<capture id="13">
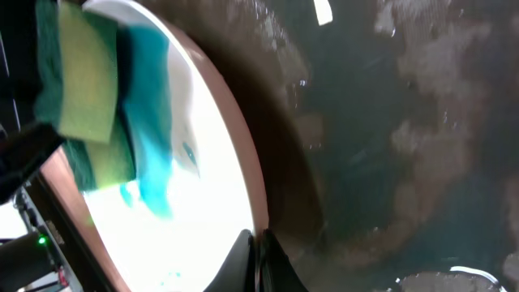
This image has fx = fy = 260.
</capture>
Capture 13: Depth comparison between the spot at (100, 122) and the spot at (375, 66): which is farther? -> spot at (100, 122)
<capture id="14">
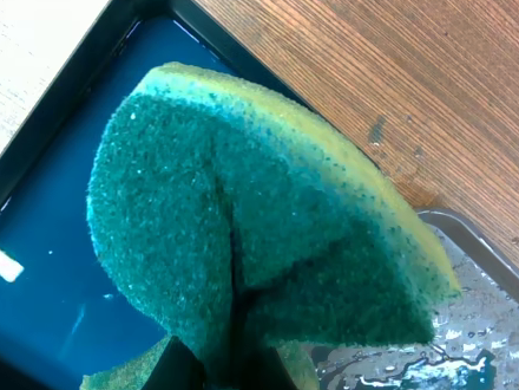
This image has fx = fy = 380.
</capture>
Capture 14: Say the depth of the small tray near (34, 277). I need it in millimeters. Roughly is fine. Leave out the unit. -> 244
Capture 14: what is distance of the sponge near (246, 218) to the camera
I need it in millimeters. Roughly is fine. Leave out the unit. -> 70
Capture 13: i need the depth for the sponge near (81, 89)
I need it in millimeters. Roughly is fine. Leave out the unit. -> 131
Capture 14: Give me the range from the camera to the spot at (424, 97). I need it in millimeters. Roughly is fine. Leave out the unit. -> 265
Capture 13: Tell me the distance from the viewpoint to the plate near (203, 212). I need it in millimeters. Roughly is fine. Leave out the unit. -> 142
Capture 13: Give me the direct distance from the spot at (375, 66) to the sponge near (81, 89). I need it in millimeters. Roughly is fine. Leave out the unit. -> 135
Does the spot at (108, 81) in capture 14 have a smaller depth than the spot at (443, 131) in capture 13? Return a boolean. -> False
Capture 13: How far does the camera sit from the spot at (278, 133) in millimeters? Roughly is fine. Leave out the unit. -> 106
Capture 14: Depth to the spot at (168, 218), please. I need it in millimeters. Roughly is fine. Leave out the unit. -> 69
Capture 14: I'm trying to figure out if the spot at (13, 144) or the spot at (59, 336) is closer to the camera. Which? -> spot at (13, 144)
